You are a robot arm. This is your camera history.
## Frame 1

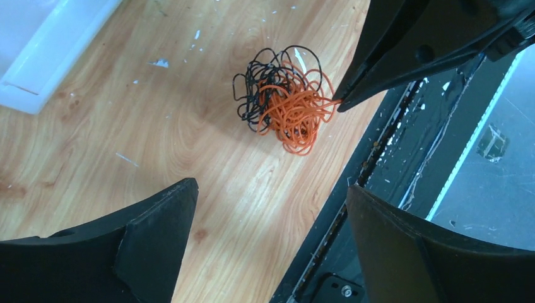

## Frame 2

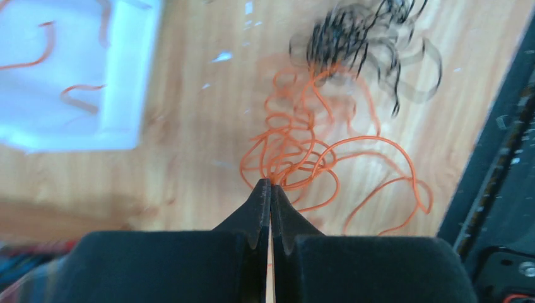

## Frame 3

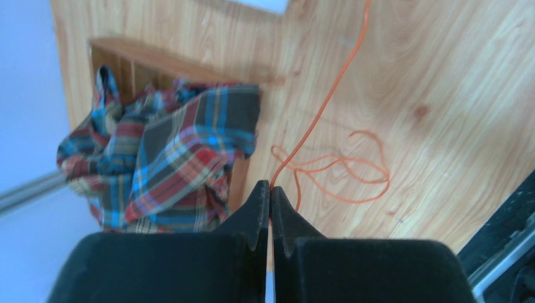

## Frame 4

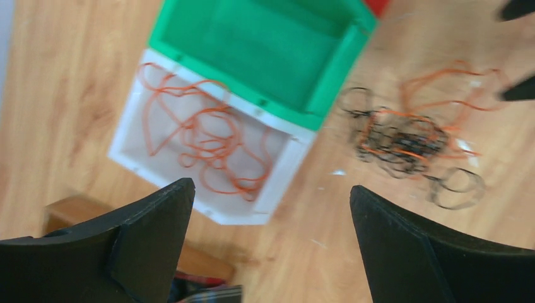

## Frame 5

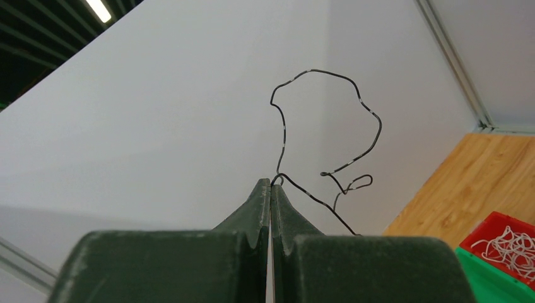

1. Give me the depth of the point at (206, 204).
688 mm
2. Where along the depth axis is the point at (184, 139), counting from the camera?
650 mm
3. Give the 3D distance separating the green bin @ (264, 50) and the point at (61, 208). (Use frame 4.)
334 mm
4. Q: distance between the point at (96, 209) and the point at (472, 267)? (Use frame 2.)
379 mm
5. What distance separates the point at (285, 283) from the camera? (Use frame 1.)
336 mm
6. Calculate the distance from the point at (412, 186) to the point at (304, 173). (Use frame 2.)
100 mm
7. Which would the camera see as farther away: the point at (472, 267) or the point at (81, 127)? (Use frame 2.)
the point at (472, 267)
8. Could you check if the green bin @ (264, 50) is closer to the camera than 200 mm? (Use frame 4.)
no
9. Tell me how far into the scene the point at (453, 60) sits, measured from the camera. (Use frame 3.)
253 mm
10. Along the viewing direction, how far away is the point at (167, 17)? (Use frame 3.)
364 mm
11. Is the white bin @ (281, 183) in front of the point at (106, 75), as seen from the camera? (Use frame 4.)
yes
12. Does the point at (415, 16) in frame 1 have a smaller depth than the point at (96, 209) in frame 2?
yes
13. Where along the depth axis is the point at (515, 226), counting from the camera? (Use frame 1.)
441 mm
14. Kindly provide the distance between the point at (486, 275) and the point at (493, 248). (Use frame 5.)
58 mm
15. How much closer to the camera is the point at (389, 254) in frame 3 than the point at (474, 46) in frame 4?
240 mm
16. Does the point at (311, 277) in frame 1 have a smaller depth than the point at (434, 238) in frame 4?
no
